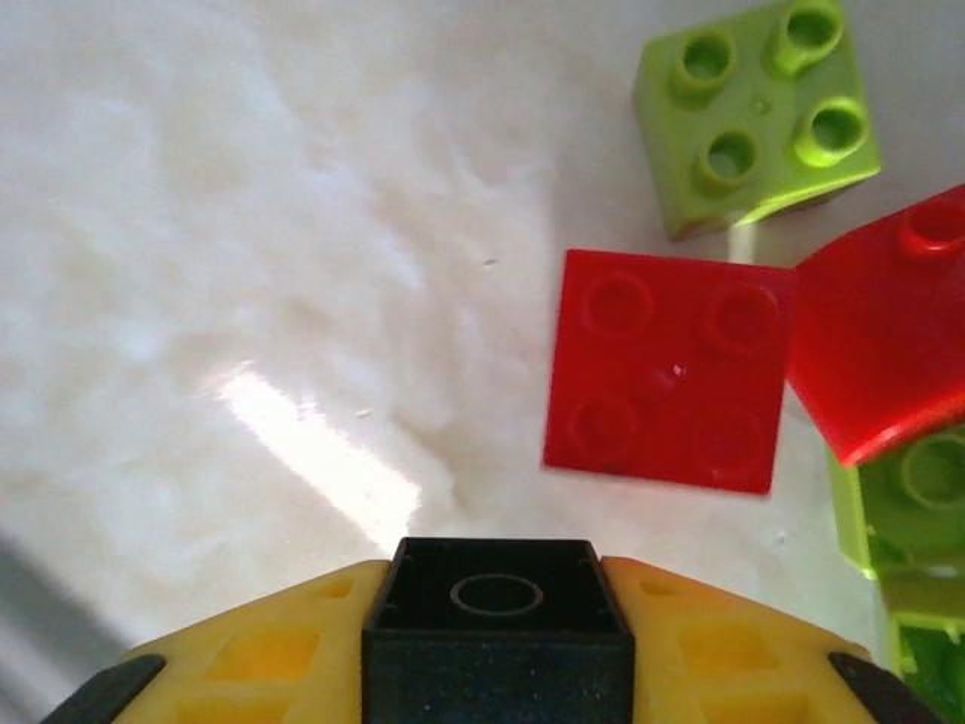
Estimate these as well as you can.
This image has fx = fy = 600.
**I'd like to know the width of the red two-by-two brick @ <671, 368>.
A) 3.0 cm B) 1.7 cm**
A

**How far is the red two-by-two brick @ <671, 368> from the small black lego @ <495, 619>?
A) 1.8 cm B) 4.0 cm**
B

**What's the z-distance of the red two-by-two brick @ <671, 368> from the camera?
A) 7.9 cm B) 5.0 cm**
A

